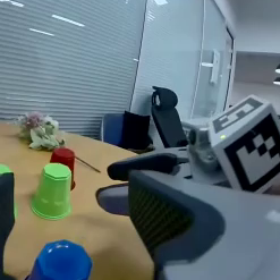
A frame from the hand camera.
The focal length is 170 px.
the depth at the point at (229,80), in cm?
353.6

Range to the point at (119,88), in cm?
104.7

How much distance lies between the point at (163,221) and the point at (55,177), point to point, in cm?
21.9

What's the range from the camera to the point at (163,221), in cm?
8.4

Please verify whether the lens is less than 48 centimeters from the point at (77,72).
No

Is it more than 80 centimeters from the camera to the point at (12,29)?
No

